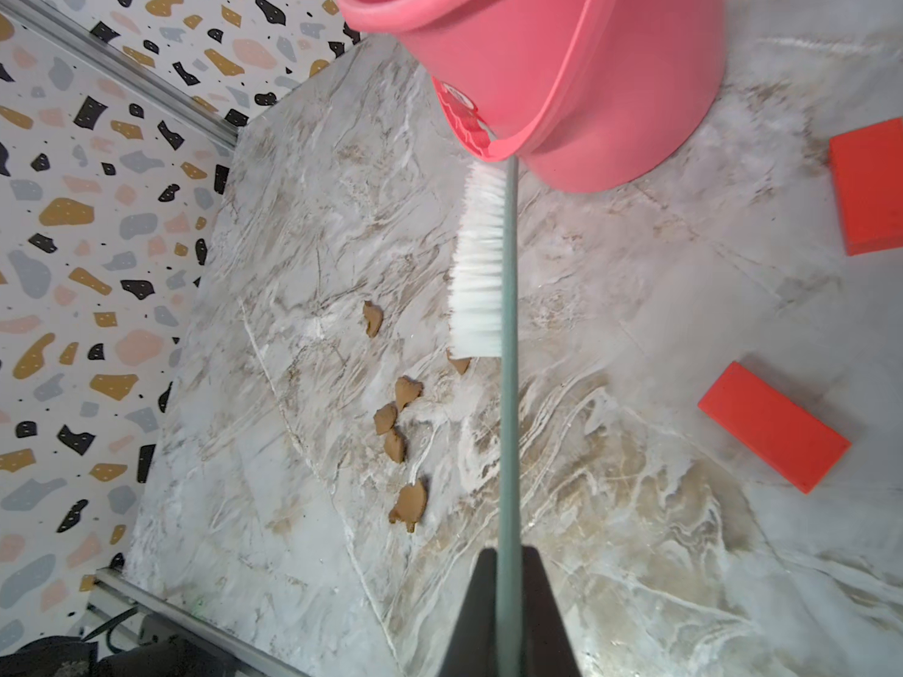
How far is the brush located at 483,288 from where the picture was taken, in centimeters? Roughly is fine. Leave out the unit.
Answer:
12
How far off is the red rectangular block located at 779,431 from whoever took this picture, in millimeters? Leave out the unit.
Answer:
200
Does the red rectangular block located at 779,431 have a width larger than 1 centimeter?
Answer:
yes
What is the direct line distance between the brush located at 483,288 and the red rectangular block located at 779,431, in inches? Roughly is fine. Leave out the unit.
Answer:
7
